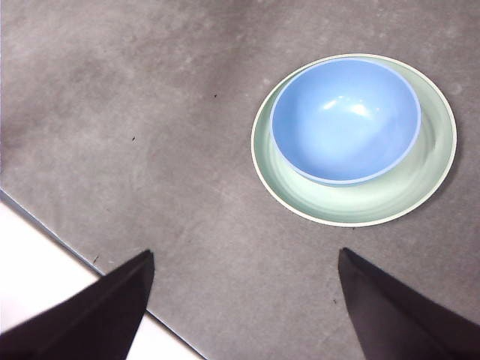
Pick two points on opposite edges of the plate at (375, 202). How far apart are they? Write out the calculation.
Real size ~ 20.1 cm
Opposite edges: (251, 140), (456, 140)
Apparent size = 456 - 251 = 205 px
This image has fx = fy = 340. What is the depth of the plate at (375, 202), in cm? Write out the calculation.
Depth = focal length * real size / apparent size = 340 * 20.1 / 205 = 33.3 cm
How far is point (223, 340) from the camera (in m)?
0.325
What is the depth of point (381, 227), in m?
0.328
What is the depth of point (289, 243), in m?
0.345
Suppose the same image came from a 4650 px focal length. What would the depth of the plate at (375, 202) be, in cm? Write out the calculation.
Depth = focal length * real size / apparent size = 4650 * 20.1 / 205 = 455.9 cm
